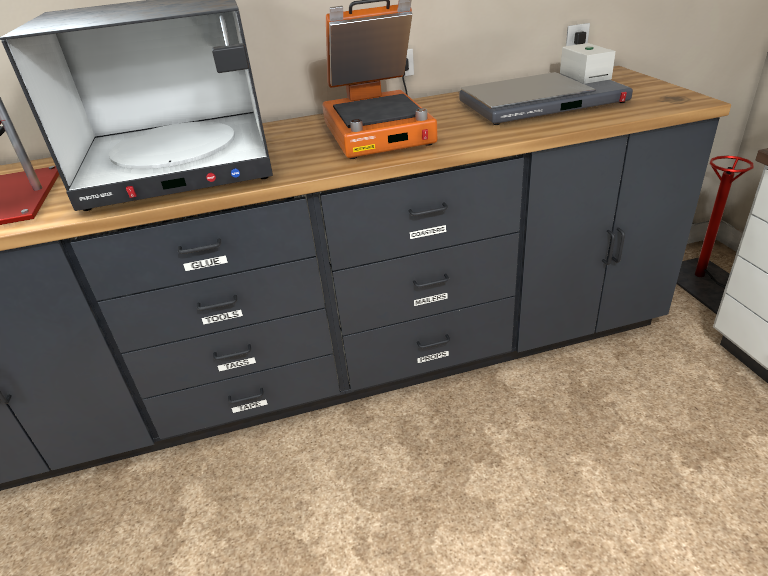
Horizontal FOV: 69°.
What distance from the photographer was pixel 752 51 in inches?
86.22

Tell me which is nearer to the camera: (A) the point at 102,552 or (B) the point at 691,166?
(A) the point at 102,552

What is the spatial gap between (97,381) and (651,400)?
5.703 ft

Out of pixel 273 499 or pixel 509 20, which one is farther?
pixel 509 20

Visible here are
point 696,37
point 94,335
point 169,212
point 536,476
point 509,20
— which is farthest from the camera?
point 696,37

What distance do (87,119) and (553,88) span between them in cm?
137.9

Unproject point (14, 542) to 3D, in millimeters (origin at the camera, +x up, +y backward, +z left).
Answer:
(-740, -1620, 1075)

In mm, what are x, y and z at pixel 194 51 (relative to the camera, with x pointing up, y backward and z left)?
(670, -1578, 537)

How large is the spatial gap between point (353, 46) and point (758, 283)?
1.44m

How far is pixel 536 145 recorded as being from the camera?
152.6cm

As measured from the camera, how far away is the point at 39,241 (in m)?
1.31

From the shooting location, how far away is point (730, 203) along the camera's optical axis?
2.54 metres

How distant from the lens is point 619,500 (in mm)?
1576

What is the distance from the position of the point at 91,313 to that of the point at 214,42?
82.4 centimetres

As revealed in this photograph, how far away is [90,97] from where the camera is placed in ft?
5.15

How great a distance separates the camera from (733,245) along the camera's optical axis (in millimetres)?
2564

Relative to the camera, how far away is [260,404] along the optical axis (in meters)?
1.79

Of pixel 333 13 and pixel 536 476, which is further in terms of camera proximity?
pixel 536 476

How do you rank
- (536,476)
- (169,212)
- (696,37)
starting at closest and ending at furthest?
(169,212) < (536,476) < (696,37)

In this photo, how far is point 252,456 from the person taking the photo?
5.937 feet

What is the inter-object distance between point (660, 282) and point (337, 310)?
115.5cm

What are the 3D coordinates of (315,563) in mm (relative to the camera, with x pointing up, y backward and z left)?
(-740, -1495, 184)

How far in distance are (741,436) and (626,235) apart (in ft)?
2.33
